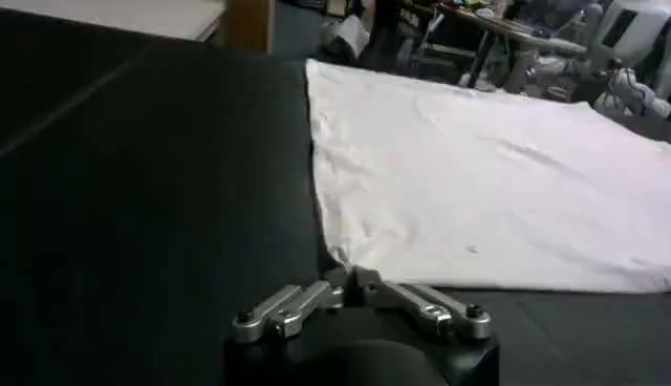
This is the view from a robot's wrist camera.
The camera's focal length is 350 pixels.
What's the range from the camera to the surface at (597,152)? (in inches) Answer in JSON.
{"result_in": 19.3}

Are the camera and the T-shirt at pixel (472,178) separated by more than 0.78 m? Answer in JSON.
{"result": false}

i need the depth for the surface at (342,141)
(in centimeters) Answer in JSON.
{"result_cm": 39.5}

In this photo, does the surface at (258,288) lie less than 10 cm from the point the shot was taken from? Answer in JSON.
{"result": false}

